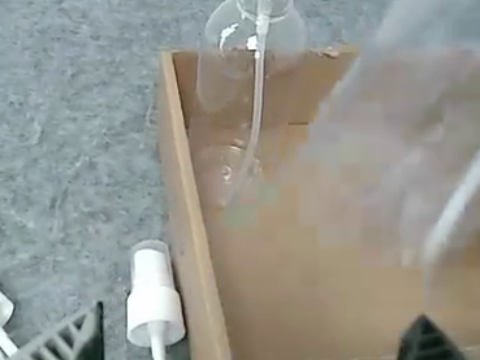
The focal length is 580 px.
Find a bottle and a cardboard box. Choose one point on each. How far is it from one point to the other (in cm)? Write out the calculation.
Bottle: at (255, 37), depth ≈ 23.6 cm
Cardboard box: at (298, 320), depth ≈ 27.3 cm
Offset in the image plane ≈ 12.2 cm
Depth offset = 27.3 − 23.6 = 3.7 cm
Total distance = √(offset in the image plane² + depth offset²) = √(12.2² + 3.7²) = 12.7 cm
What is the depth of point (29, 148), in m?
0.323
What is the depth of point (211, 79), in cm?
26.3
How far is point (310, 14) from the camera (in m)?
0.421
